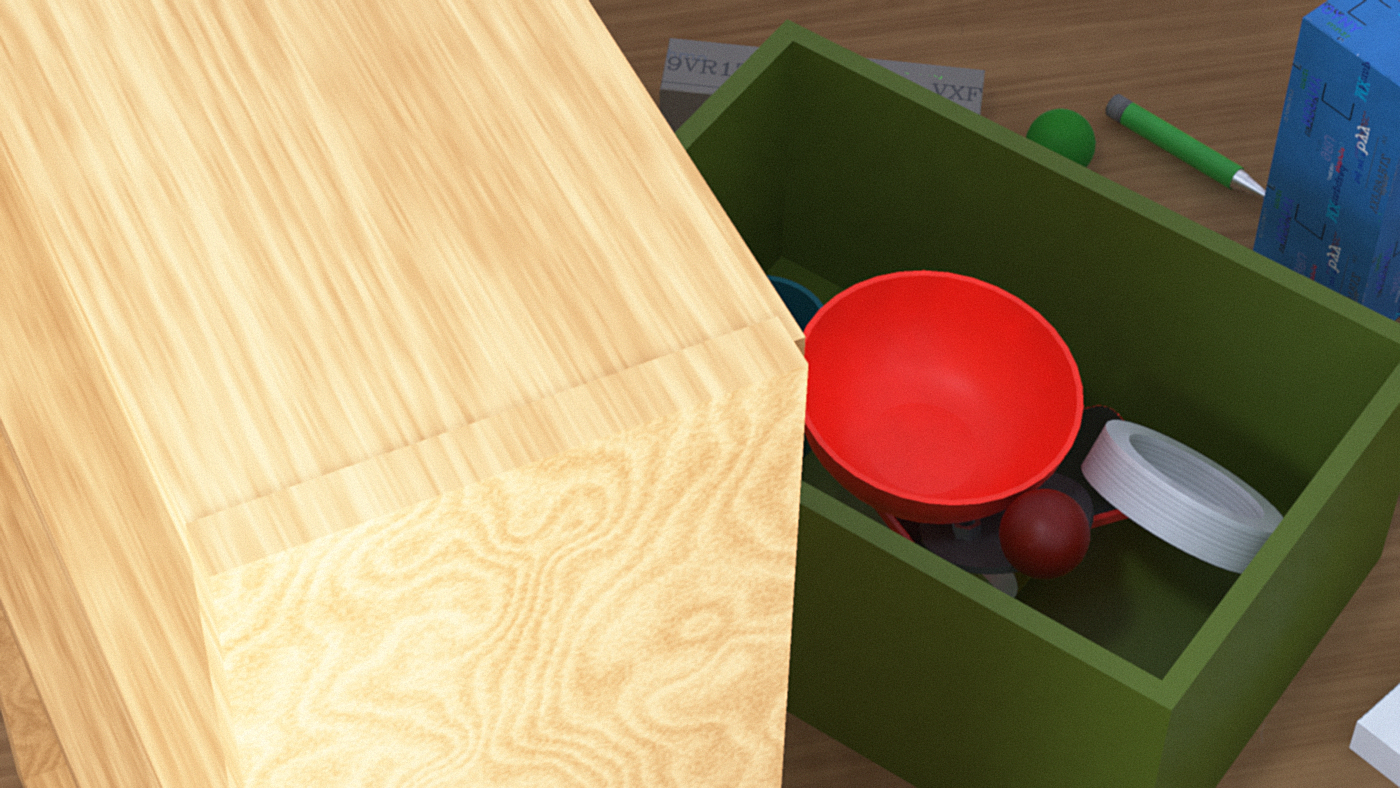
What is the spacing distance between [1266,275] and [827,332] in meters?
0.216

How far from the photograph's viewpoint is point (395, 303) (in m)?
0.833

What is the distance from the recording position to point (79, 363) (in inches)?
44.93

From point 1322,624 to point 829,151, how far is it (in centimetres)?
35.7

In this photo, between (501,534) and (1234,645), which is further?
(1234,645)

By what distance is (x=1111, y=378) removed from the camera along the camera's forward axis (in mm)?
1758

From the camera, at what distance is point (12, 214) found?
118.4cm

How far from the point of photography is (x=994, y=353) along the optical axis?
167.2 centimetres

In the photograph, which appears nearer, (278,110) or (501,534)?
(501,534)

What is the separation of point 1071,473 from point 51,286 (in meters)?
0.679

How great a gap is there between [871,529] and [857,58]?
304mm

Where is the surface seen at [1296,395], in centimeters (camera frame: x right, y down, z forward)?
(29.9, 0.1, 167.8)

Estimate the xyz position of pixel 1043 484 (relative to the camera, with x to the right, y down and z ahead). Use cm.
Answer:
(17.0, 4.5, 165.5)

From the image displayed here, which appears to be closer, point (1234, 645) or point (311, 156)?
point (311, 156)

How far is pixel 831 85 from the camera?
1.738 metres

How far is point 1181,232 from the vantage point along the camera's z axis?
1652 millimetres

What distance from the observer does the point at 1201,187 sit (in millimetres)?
1905
